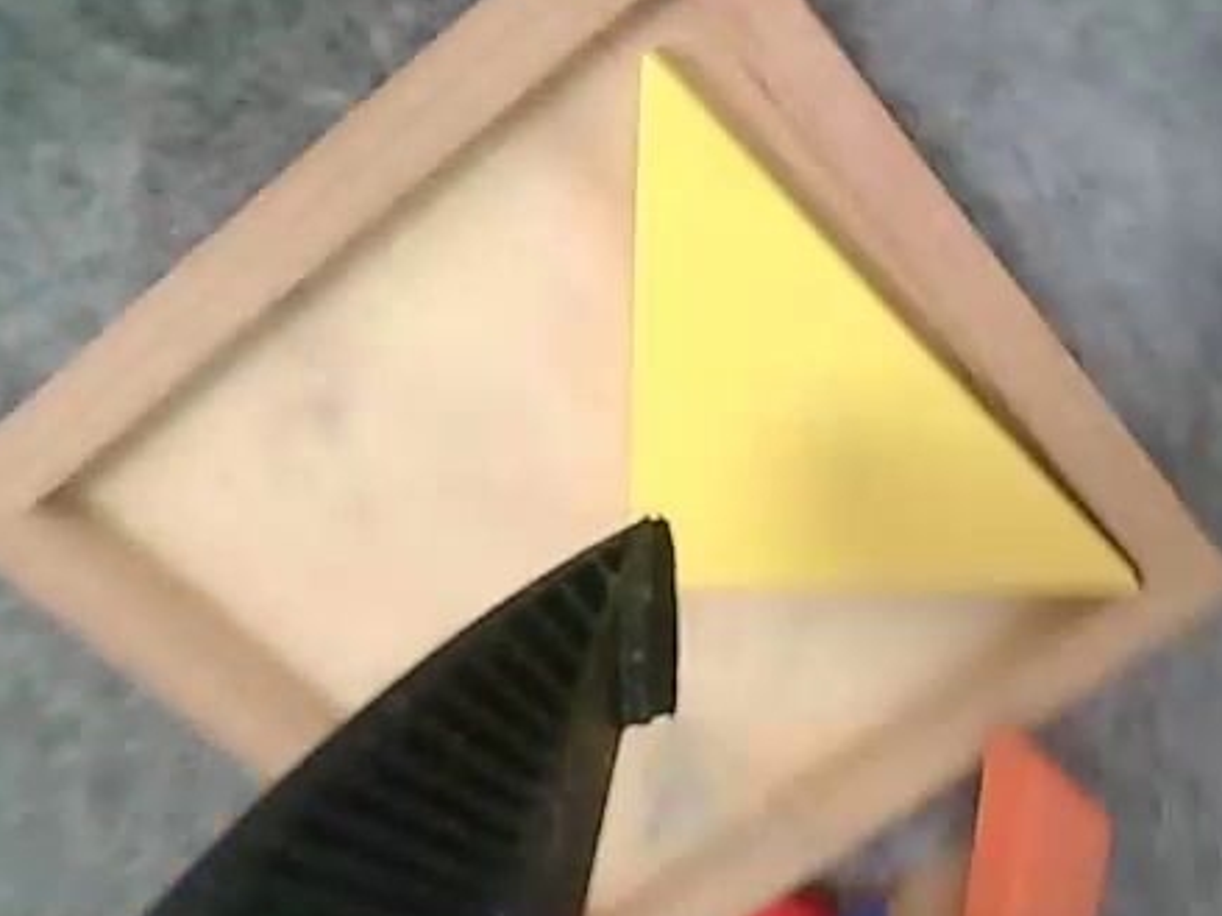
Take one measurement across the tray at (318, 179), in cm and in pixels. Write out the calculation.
Real size: about 12.6 cm
Edge pixels: (295, 162), (869, 832)
Apparent size = sqrt((869 - 295)^2 + (832 - 162)^2) = 882 px
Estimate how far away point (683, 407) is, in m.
0.158
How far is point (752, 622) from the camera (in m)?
0.179
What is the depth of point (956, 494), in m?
0.165
